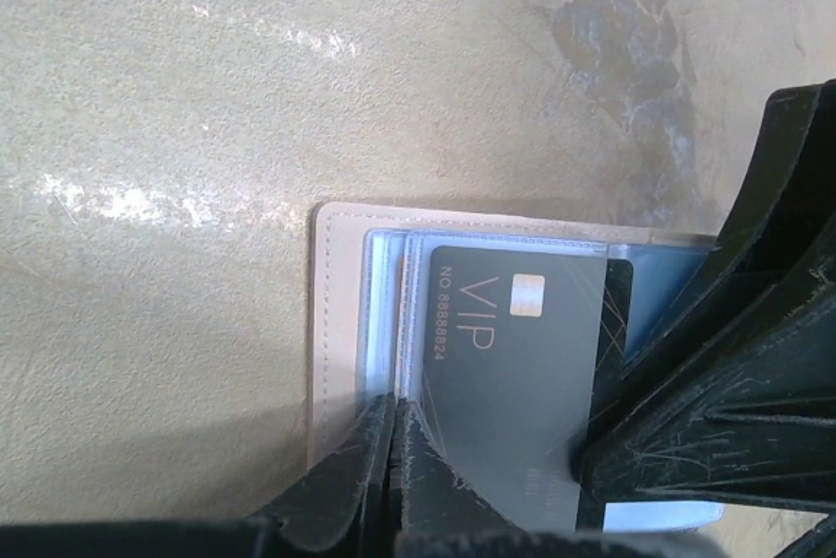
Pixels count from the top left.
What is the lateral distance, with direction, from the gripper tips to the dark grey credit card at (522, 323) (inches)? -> About 1.3 in to the right, I think.
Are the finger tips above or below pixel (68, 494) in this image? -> In the image, the finger tips are above pixel (68, 494).
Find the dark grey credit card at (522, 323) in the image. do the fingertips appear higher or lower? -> The fingertips are lower in the image.
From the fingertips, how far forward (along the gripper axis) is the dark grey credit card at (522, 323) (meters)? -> Roughly 0.017 m ahead of the tips.
